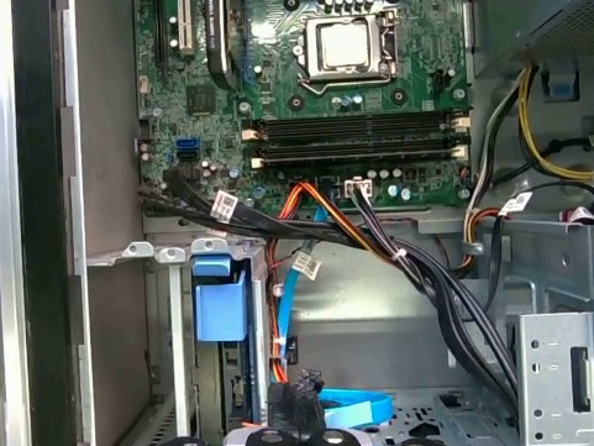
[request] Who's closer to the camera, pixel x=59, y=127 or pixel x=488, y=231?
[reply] Pixel x=59, y=127
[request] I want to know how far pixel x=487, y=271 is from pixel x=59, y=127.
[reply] 10.9 inches
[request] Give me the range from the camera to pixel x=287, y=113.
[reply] 14.3 inches
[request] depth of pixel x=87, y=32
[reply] 10.6 inches
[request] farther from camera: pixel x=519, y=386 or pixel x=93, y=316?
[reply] Pixel x=93, y=316
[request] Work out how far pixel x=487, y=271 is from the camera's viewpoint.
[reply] 13.3 inches
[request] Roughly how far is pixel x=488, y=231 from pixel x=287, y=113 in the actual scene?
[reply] 6.4 inches
